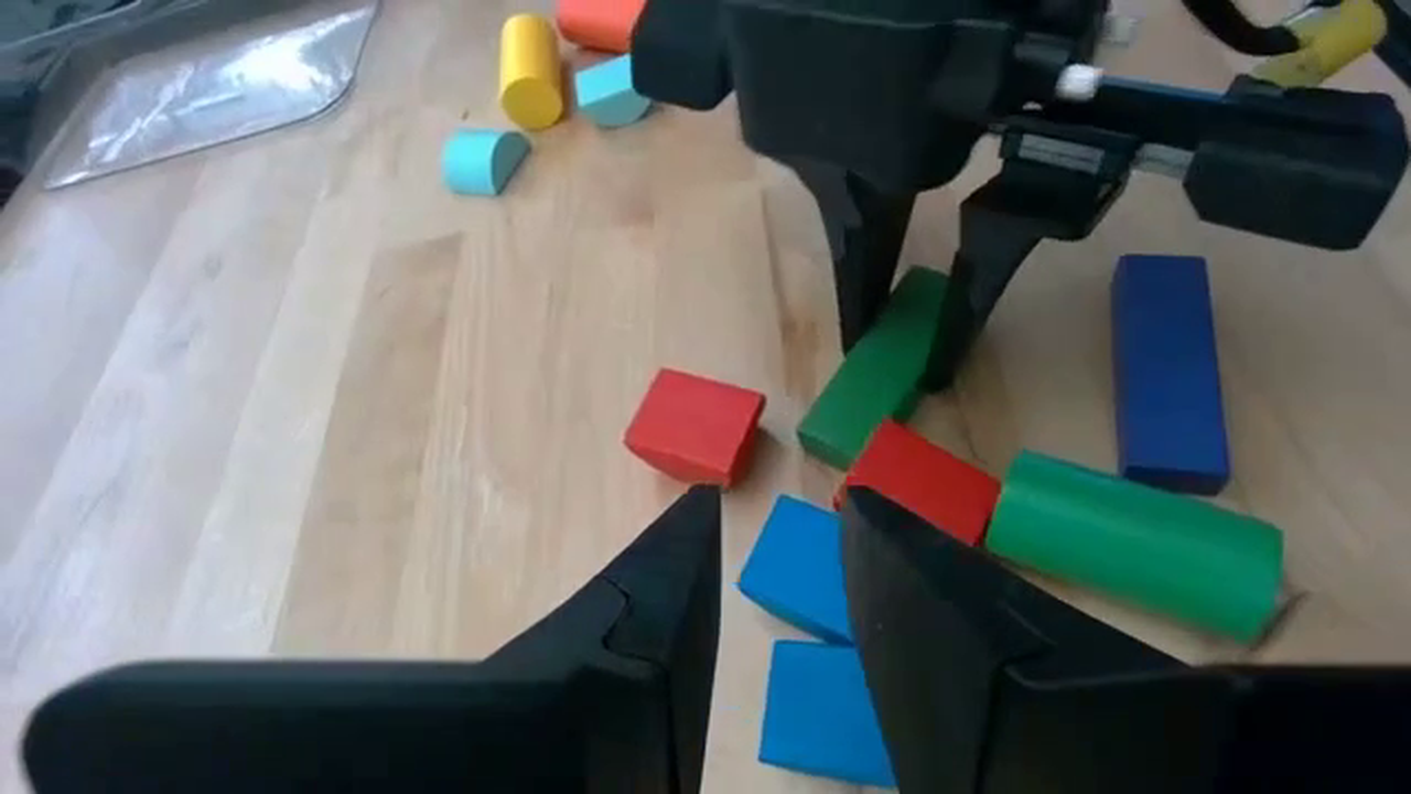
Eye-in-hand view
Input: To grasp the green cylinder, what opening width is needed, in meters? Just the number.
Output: 0.029
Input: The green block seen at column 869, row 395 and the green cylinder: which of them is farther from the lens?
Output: green block
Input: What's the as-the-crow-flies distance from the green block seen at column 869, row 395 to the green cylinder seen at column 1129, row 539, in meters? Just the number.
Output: 0.080
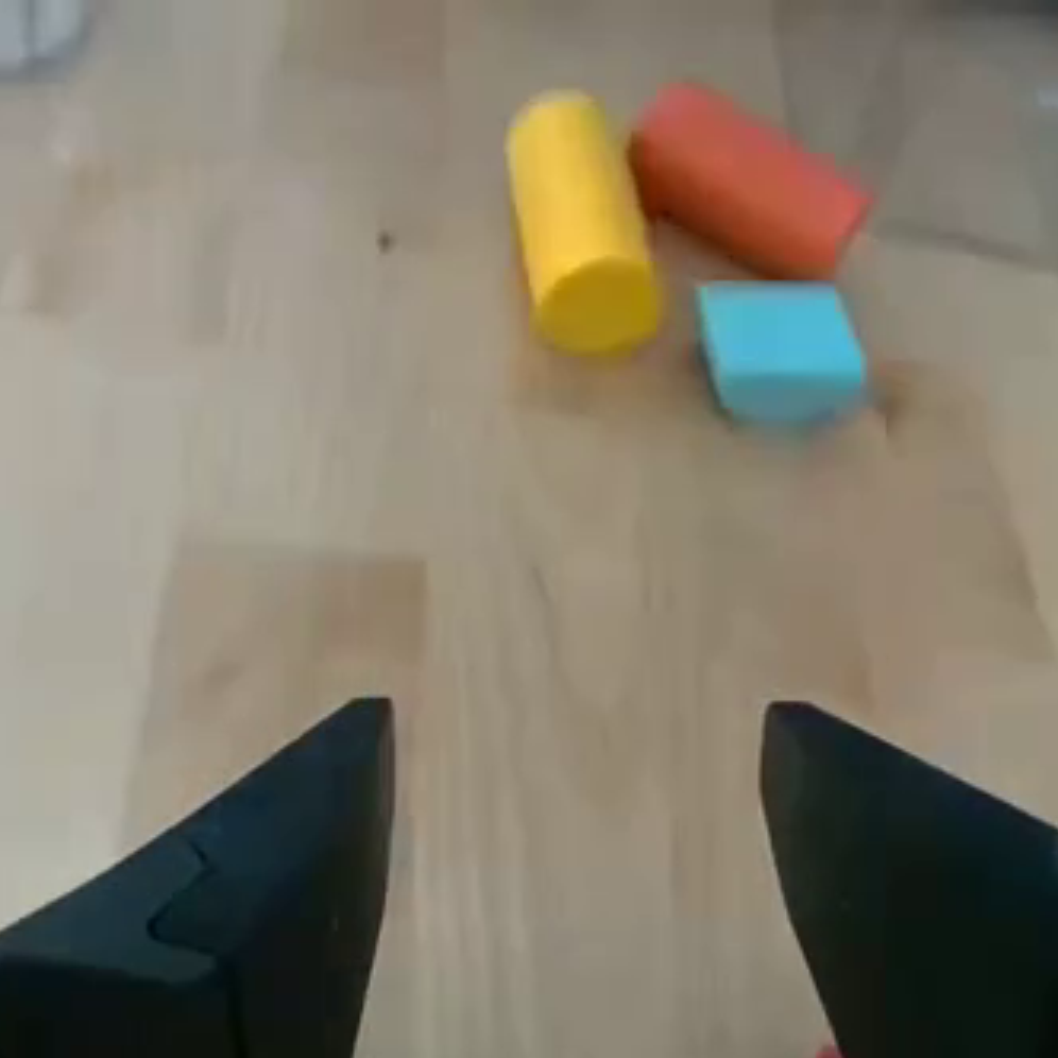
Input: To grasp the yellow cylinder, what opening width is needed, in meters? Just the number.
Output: 0.027
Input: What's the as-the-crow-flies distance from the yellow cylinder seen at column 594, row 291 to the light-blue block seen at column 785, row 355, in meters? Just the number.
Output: 0.046
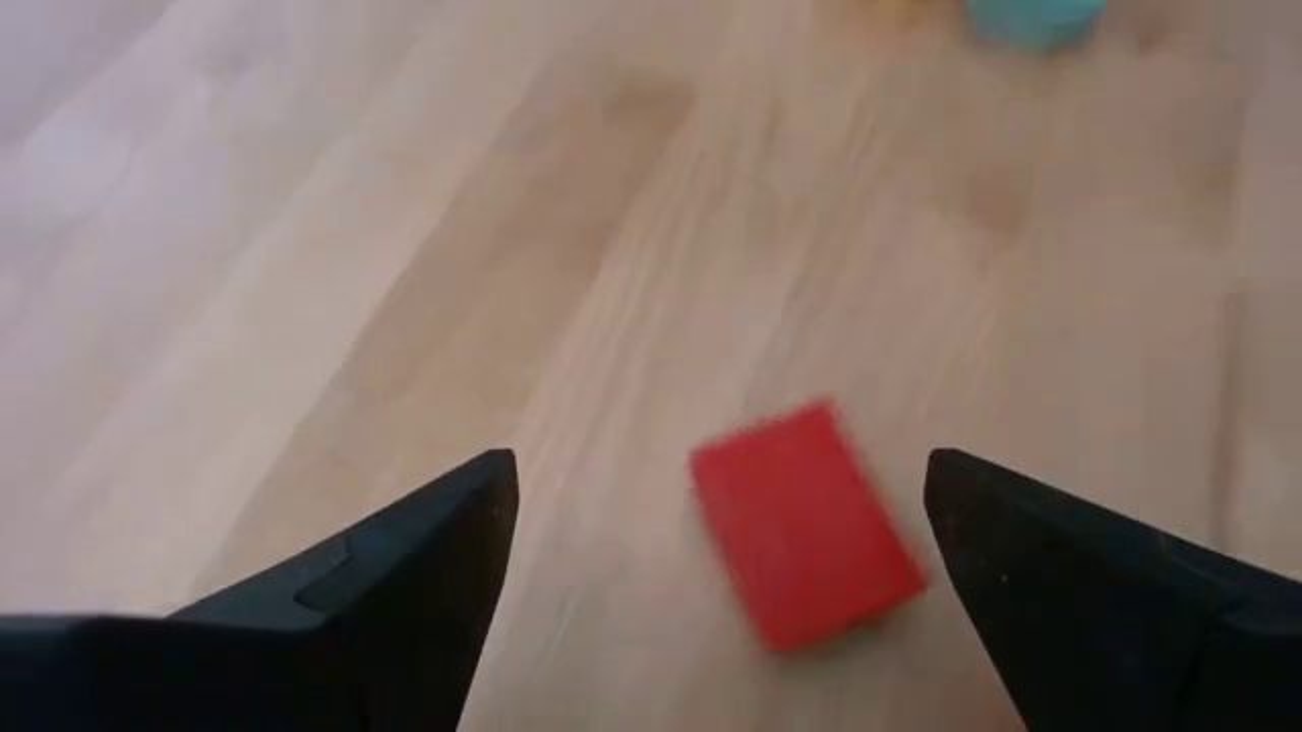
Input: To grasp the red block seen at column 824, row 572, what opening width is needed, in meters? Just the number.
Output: 0.029
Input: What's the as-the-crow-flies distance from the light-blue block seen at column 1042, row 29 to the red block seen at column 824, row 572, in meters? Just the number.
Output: 0.168
